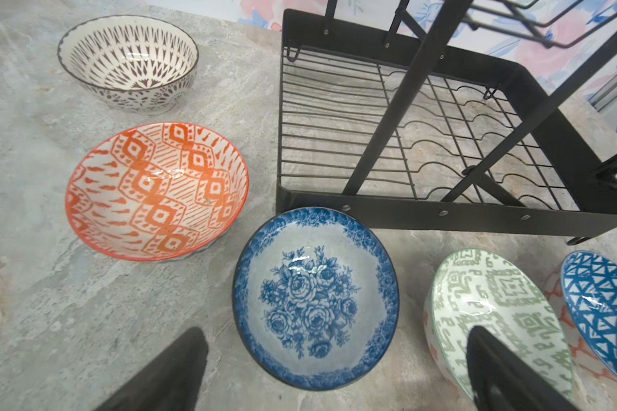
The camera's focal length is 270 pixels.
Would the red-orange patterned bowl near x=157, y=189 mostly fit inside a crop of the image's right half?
No.

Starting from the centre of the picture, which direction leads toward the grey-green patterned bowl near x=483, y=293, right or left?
Right.

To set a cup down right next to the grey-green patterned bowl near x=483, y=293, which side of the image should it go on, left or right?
Right.

